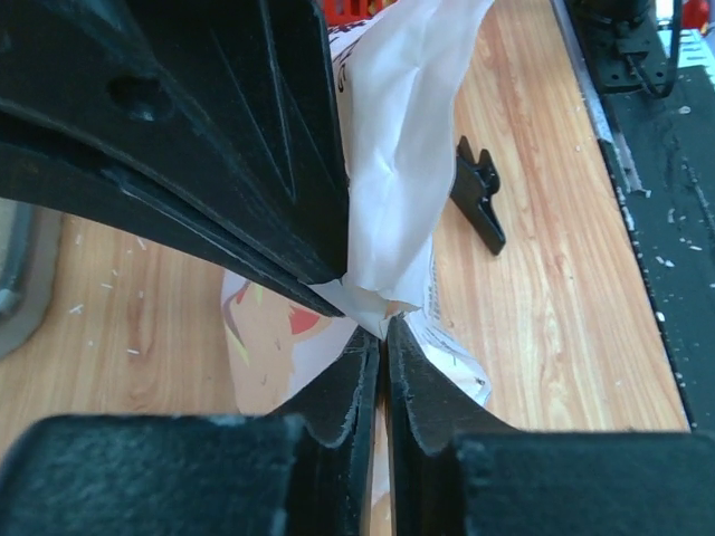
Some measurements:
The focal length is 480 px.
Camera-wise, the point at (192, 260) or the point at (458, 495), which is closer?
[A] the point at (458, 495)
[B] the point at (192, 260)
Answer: [A]
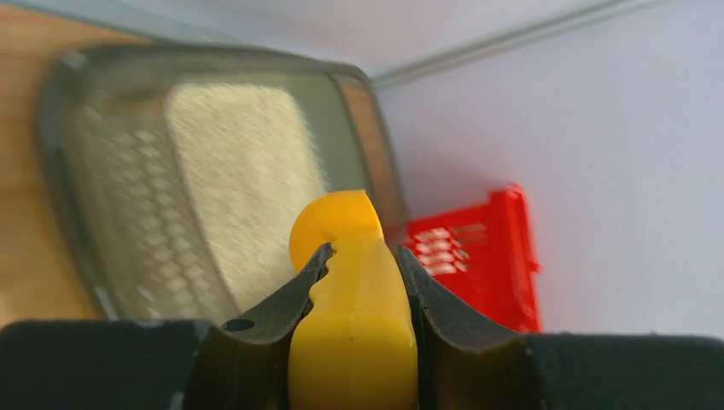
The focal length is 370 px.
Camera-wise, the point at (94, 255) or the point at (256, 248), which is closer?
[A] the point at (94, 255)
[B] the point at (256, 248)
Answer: [A]
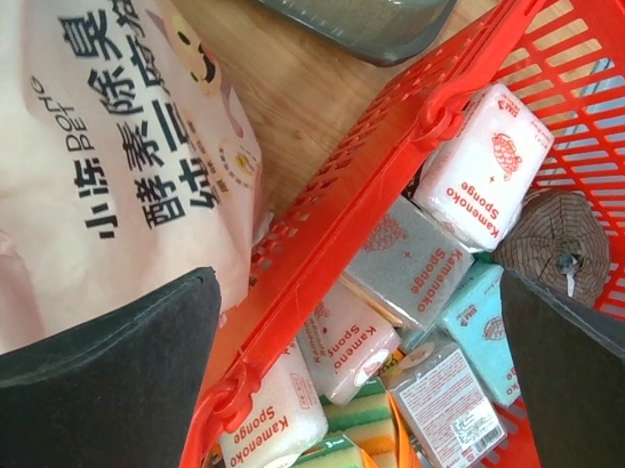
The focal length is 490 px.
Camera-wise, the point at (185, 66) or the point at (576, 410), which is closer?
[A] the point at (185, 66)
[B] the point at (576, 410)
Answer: [B]
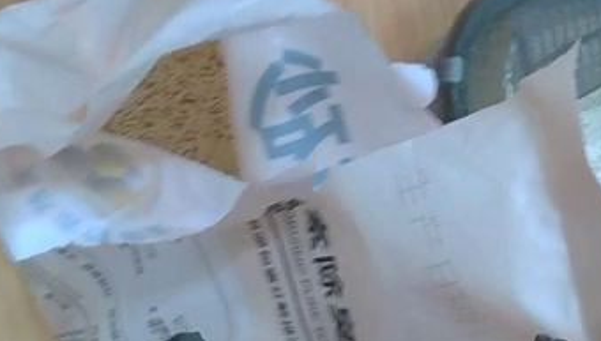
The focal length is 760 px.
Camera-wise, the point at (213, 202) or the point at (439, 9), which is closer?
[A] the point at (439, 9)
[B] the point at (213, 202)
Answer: [B]
